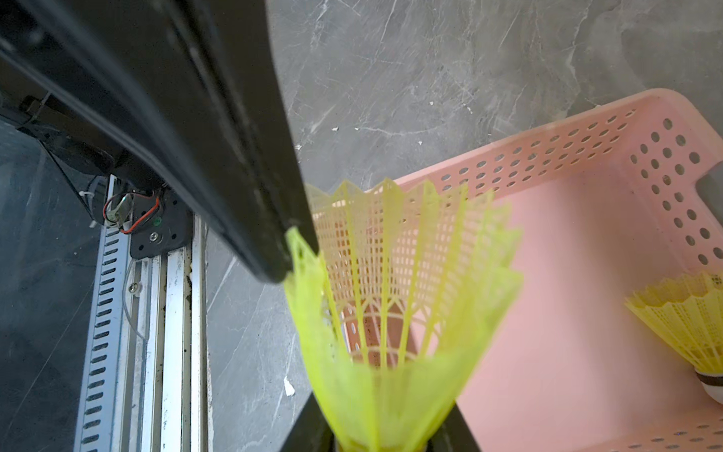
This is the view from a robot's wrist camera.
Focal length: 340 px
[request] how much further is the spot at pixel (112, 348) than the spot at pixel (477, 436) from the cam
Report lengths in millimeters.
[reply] 92 millimetres
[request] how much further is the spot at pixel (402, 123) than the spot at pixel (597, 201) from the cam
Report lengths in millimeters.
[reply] 78 millimetres
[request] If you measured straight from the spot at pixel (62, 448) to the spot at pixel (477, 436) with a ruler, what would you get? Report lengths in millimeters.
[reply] 378 millimetres
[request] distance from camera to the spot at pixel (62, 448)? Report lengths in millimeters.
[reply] 342 millimetres
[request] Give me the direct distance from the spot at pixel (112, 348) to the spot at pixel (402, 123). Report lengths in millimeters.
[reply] 375 millimetres
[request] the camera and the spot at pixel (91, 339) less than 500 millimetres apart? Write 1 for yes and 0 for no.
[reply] 1
